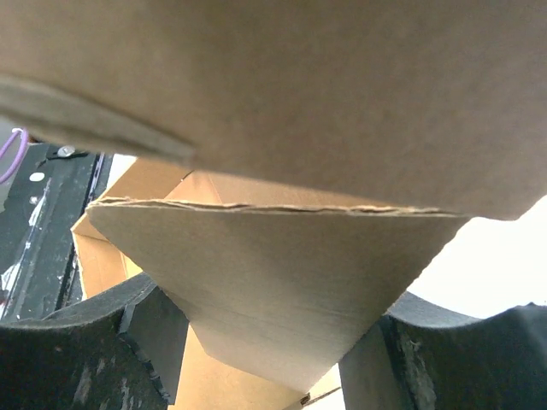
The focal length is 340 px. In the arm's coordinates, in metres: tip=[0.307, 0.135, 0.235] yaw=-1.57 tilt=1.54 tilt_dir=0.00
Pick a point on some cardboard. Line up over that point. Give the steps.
Cardboard: pixel (279, 281)
Spot straight below the gripper: (287, 370)
Offset right in the image ≈ 0.011 m (measured parallel to the ground, though from here the point appears left of the landing spot)
Offset up in the image ≈ -0.044 m (measured parallel to the ground, though from here the point appears above the landing spot)
Image right, in the arm's axes = (cos(yaw), sin(yaw)) = (cos(-1.57), sin(-1.57)) = (0.001, -1.000)
Image up, in the arm's axes = (-sin(yaw), cos(yaw)) = (1.000, 0.001)
Move = offset right × image right + offset up × image up = 0.011 × (0.001, -1.000) + (-0.044) × (1.000, 0.001) = (-0.044, -0.011) m
New position = tip + move = (0.307, 0.135) + (-0.044, -0.011) = (0.263, 0.124) m
Length of the move = √((-0.044)² + (-0.011)²) = 0.045 m
Lined up before moving (within 0.02 m)? 0.045 ≥ 0.02, so no
